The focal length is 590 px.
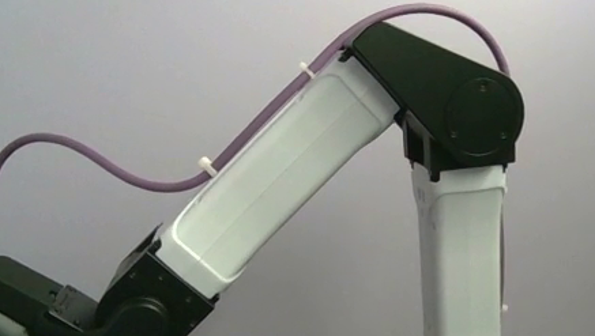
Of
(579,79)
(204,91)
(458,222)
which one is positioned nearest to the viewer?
(458,222)

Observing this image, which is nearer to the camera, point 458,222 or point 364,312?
point 458,222

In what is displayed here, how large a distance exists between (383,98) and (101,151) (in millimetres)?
525

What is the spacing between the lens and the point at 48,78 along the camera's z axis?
2.638ft

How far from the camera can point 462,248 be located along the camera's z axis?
0.401m

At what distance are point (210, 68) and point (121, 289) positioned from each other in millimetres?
435

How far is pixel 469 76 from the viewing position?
0.366 m

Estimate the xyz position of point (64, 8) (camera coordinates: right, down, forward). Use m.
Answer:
(-0.282, -0.193, 0.788)

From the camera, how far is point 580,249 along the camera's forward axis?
2.365ft

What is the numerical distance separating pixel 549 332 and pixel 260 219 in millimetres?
537

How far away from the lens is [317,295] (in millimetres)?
786

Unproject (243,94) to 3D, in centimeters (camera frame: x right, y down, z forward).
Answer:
(-6.5, -9.0, 76.5)

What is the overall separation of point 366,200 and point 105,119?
349 millimetres

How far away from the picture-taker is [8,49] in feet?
2.649

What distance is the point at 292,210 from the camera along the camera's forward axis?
15.44 inches

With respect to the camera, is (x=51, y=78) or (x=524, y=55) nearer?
(x=524, y=55)

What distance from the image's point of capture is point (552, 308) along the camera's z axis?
0.737m

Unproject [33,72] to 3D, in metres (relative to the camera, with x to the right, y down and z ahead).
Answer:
(-0.328, -0.117, 0.806)

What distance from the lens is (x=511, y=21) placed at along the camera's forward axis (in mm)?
699

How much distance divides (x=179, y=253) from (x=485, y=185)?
0.675 ft

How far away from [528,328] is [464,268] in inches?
16.43

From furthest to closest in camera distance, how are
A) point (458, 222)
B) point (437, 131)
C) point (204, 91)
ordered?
point (204, 91), point (458, 222), point (437, 131)

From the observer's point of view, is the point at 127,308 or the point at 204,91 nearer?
the point at 127,308
